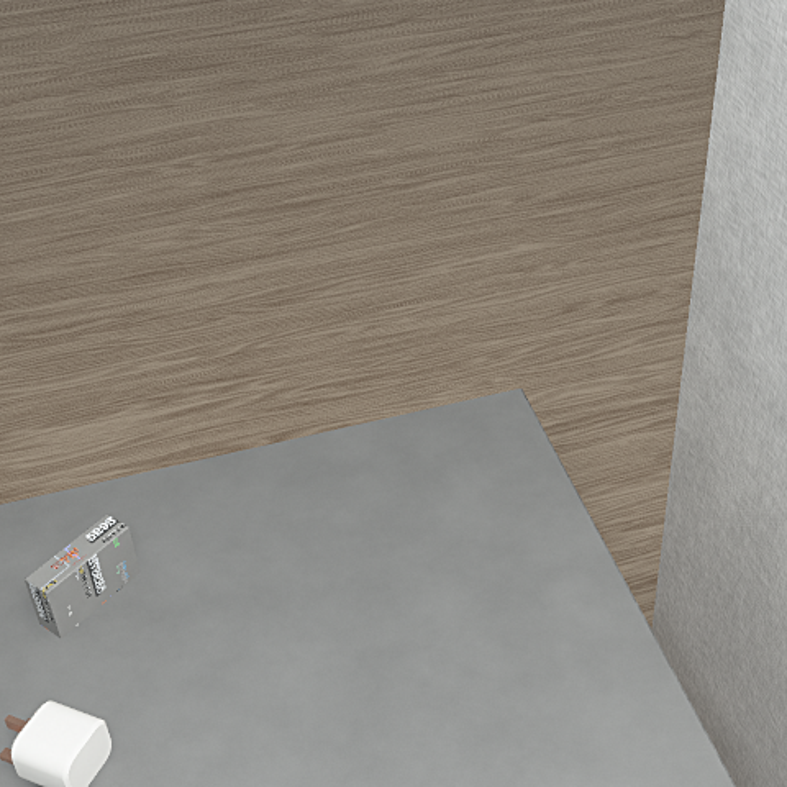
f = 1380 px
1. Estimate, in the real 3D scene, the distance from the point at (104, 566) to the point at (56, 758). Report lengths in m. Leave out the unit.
0.146
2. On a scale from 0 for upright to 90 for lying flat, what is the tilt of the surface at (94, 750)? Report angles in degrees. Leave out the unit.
0
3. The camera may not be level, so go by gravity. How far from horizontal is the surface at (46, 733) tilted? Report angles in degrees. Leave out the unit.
0
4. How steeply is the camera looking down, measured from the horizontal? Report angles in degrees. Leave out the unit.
41
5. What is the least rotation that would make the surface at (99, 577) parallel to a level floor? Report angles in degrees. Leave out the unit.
90
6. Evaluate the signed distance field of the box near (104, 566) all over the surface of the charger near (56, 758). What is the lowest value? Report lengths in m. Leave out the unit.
0.066
